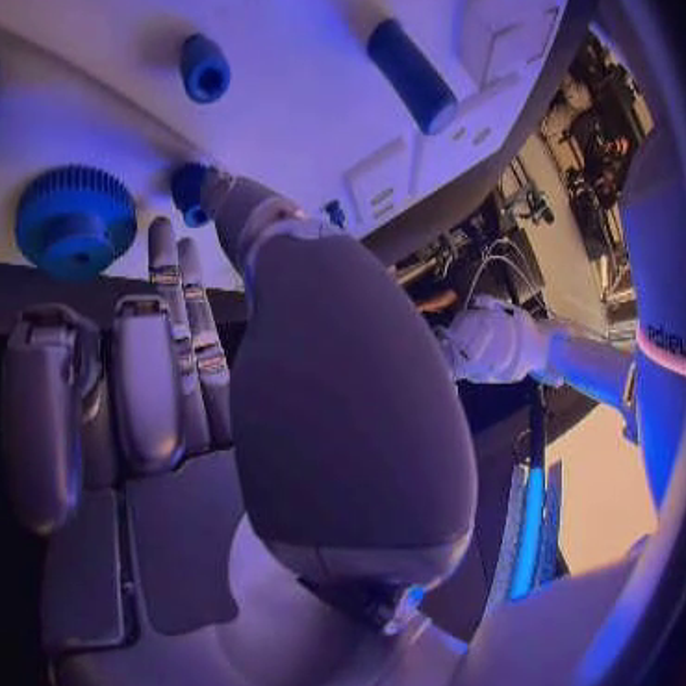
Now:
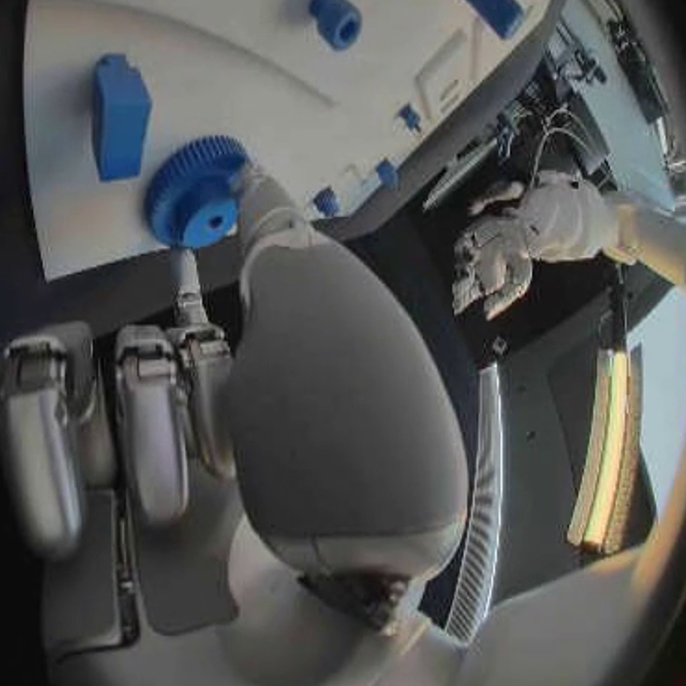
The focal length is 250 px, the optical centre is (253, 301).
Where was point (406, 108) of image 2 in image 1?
[334, 204]
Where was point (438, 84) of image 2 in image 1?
[369, 187]
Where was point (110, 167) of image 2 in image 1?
out of view
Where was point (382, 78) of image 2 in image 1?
[297, 161]
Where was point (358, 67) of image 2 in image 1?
[260, 138]
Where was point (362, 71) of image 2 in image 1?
[266, 144]
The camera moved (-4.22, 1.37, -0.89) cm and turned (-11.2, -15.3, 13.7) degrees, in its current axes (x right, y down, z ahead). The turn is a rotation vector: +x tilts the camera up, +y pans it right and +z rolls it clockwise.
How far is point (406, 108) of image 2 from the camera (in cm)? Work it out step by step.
Match in image 1: (334, 204)
Lens distortion: too large to triangulate
Estimated depth ≈ 17.0 cm
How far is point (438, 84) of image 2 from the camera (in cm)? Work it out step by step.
Match in image 1: (369, 187)
Lens distortion: too large to triangulate
Estimated depth ≈ 14.6 cm
